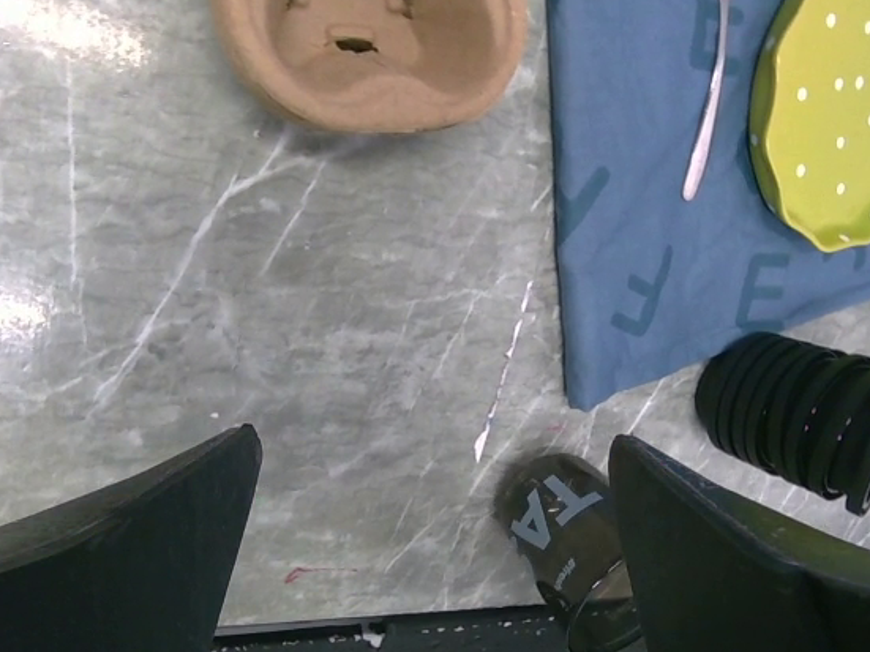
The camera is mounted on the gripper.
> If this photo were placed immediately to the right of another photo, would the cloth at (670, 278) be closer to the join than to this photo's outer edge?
no
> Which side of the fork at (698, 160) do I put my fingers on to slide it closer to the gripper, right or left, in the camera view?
right
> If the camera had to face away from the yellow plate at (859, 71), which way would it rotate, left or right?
left
